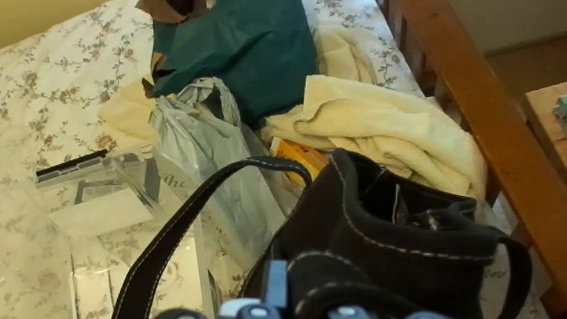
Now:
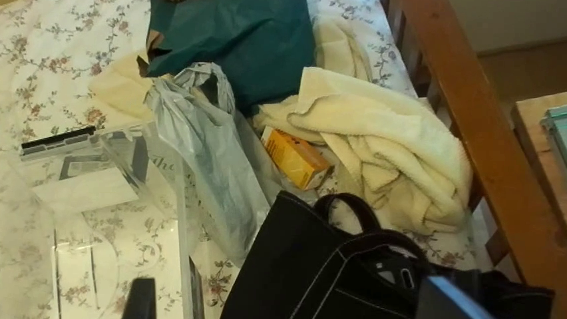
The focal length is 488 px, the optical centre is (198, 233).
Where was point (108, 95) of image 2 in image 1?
[118, 120]
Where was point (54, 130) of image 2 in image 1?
[67, 158]
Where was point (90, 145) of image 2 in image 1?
[102, 168]
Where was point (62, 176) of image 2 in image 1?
[76, 201]
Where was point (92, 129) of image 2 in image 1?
[104, 152]
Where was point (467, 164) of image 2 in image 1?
[480, 157]
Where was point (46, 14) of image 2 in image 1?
[55, 49]
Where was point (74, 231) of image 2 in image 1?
[91, 255]
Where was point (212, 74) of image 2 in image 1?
[215, 88]
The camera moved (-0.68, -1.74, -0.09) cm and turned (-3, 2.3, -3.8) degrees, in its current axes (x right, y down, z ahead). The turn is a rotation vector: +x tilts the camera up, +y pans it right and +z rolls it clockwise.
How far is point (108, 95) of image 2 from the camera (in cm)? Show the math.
Match in image 1: (118, 120)
Lens distortion: small
Without the rotation = (118, 120) rotated by (3, -2.3, 3.8) degrees = (105, 86)
Parallax in y = 86 - 95 = -9 px, too small to triangulate
Depth ≈ 106.9 cm
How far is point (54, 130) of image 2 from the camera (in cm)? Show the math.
Match in image 1: (67, 158)
Lens distortion: small
Without the rotation = (67, 158) rotated by (3, -2.3, 3.8) degrees = (51, 121)
Parallax in y = 121 - 130 = -9 px, too small to triangulate
Depth ≈ 107.5 cm
